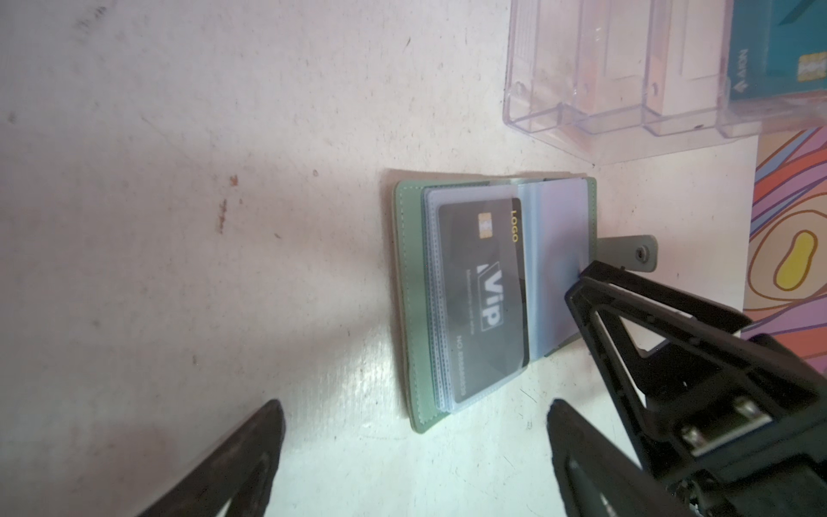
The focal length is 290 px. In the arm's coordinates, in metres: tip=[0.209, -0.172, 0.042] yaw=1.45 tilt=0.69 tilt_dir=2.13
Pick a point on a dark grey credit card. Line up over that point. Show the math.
Dark grey credit card: at (480, 227)
Going straight down, the gripper lands at: (368, 378)
Error right in the picture: about 0.059 m
Error up in the picture: about 0.061 m
Picture right, in the arm's axes = (cos(yaw), sin(yaw)) = (cos(1.45), sin(1.45)) = (0.121, 0.993)
Picture up, in the arm's axes = (-sin(yaw), cos(yaw)) = (-0.993, 0.121)
Move = error right * picture right + error up * picture up = 0.059 * (0.121, 0.993) + 0.061 * (-0.993, 0.121) = (-0.053, 0.066) m
New position = tip + move = (0.209, -0.172) + (-0.053, 0.066) = (0.156, -0.106) m
Length of the move = sqrt((-0.053)^2 + 0.066^2) = 0.085 m
Lined up to begin with (within 0.02 m)? 0.085 >= 0.02, so no
